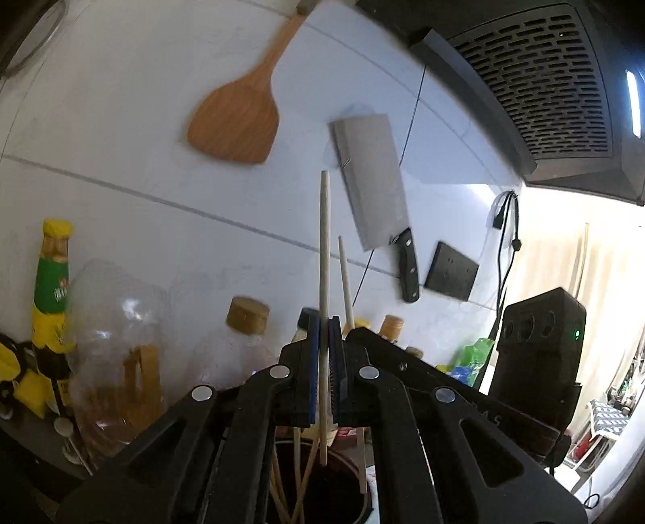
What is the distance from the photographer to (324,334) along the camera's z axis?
12.0cm

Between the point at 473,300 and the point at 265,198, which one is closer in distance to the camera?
the point at 265,198

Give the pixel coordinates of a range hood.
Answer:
[544, 81]

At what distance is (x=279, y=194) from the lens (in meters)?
0.272

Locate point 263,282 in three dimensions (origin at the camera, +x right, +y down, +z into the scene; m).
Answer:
(-0.068, 0.024, 0.287)

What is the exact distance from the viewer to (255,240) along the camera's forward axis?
272 millimetres

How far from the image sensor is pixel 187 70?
0.615ft

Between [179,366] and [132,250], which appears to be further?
[179,366]

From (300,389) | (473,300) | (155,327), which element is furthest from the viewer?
(473,300)

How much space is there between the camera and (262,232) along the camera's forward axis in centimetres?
27.4

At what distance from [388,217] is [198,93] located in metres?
0.291

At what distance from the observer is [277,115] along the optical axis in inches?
9.54

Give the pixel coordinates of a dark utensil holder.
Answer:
(338, 484)

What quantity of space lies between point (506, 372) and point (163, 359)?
0.354m

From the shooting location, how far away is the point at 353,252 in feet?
1.090

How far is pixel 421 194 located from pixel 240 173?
27.4 cm

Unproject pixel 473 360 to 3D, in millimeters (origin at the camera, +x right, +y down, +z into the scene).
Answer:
(399, 258, 528)

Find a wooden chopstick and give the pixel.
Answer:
[323, 242]

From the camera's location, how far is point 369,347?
0.462ft

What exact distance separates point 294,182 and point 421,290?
28.3 cm
